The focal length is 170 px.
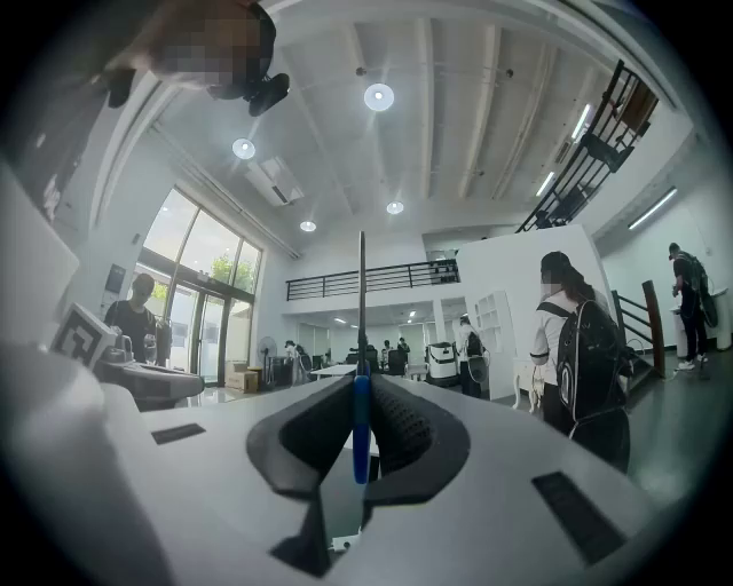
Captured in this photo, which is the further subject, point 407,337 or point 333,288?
point 407,337

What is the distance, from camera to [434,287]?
4846 mm

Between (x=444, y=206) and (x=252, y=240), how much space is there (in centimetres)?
670.7

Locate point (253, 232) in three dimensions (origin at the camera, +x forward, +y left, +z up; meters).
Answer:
(4.706, 3.431, 1.747)

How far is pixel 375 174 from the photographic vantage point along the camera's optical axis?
188.28 inches

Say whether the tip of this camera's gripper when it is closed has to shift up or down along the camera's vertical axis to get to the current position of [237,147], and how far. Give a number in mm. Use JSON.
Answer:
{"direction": "up", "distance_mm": 2912}

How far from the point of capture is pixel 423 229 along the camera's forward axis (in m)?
5.657

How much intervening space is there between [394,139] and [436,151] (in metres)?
1.380

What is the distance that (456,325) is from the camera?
773.2 cm

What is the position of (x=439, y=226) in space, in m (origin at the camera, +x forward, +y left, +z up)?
(5.561, -2.616, 2.203)

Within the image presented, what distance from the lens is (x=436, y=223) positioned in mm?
5596

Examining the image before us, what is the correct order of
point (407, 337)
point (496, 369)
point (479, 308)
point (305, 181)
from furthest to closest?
point (407, 337)
point (305, 181)
point (479, 308)
point (496, 369)

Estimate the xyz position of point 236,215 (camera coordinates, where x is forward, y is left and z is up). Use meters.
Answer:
(4.035, 3.619, 2.082)

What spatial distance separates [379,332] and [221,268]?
7468 millimetres

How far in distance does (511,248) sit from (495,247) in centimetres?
47.7

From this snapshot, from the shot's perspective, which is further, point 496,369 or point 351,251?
point 351,251

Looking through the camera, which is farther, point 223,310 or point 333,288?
point 333,288

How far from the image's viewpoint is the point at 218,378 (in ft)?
10.643

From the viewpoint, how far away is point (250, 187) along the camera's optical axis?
4282 mm

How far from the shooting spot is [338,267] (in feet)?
19.491

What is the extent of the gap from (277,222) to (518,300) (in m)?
7.014

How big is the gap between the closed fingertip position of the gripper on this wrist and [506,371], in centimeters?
348.1

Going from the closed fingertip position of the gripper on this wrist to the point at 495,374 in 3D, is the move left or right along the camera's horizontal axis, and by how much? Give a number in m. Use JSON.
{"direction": "right", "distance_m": 2.180}

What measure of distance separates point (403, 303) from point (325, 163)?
4671 millimetres

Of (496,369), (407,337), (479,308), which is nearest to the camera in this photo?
(496,369)

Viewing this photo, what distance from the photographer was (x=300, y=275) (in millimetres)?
6229

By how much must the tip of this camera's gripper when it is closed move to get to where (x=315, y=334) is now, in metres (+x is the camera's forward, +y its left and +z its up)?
(7.703, 2.278, -2.098)
